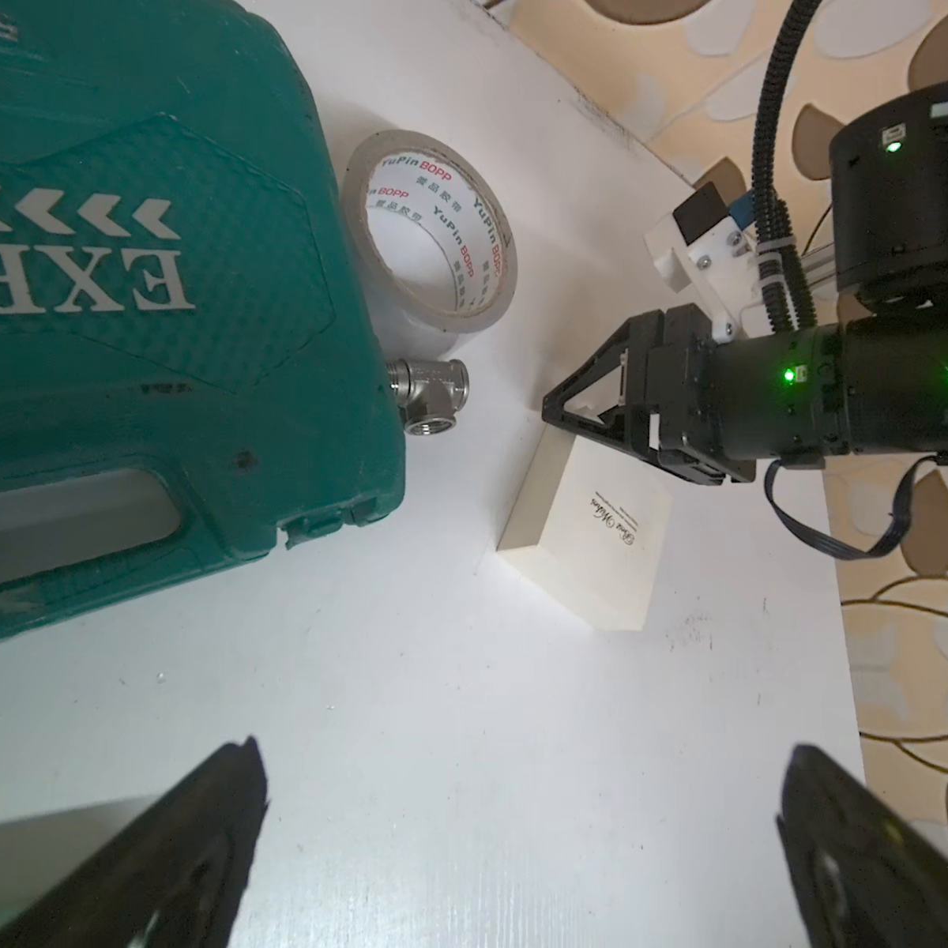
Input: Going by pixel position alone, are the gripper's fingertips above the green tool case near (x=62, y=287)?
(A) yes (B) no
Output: (B) no
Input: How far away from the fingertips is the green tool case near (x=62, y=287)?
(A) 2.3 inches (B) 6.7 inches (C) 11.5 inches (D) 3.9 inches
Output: (B) 6.7 inches
